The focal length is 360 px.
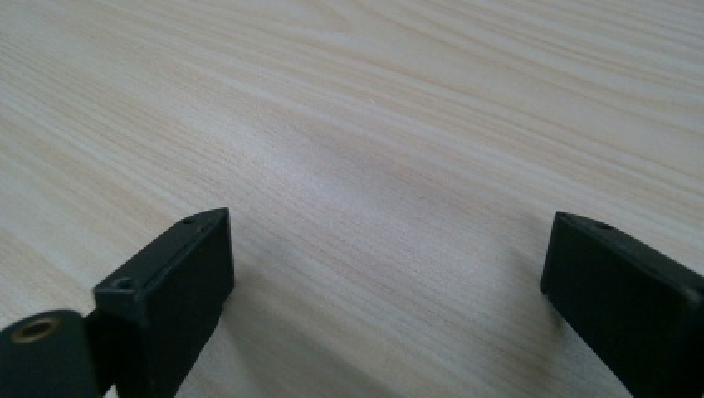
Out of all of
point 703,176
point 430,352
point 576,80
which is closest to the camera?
point 430,352

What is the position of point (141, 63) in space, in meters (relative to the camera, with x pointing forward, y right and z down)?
(0.143, -0.084, -0.054)

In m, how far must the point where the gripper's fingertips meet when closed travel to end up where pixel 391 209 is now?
0.005

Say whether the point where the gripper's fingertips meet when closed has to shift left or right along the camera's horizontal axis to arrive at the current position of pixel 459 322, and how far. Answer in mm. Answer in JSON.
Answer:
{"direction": "right", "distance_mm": 20}

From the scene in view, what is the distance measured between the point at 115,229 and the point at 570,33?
18.7 cm

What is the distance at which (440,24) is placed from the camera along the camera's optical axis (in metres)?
0.154

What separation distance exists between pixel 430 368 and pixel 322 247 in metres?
0.044

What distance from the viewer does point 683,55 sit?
0.144 metres

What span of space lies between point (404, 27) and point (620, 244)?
0.122 metres

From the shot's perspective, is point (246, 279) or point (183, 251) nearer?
point (183, 251)

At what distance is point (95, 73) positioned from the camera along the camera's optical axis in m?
0.141

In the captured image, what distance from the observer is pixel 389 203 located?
114 millimetres

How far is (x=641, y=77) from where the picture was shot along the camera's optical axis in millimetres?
139

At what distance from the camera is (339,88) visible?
0.449 feet

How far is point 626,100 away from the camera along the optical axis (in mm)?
134

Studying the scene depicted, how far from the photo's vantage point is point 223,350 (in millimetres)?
95

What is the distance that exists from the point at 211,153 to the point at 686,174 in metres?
0.158

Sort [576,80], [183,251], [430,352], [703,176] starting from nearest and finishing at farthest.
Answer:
[183,251] → [430,352] → [703,176] → [576,80]

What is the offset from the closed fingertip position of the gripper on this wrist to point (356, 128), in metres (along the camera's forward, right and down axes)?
(0.016, -0.007, -0.031)

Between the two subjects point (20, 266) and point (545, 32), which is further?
point (545, 32)

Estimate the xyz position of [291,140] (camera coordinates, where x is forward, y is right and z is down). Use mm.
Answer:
(126, -21, -20)

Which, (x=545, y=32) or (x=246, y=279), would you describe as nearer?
(x=246, y=279)

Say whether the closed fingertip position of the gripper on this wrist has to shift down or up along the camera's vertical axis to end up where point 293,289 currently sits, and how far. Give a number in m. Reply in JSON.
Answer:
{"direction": "down", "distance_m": 0.019}

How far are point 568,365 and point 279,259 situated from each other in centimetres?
8.3

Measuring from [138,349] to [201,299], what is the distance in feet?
0.061

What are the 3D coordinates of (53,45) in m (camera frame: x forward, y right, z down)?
(0.149, -0.124, -0.064)

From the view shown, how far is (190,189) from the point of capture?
4.61 inches
